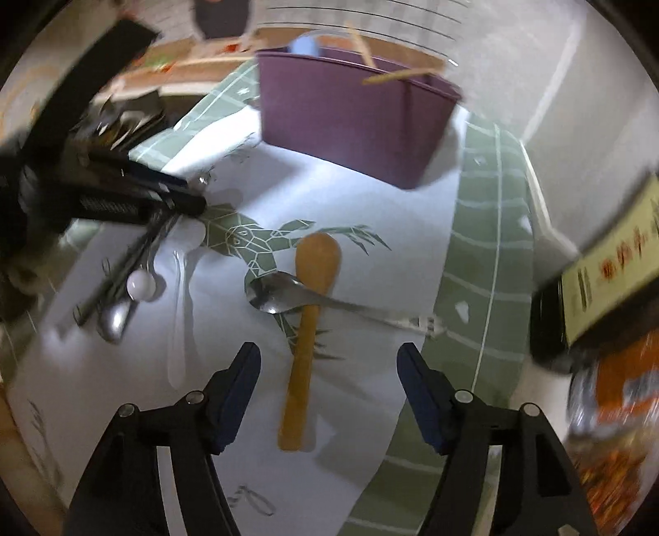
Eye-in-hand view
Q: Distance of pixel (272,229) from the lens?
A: roughly 184 mm
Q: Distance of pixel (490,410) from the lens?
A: roughly 64 mm
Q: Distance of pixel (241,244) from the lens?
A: roughly 175 mm
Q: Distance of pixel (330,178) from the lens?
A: roughly 216 mm
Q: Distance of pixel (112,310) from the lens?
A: roughly 138 mm
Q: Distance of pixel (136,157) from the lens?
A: roughly 210 mm
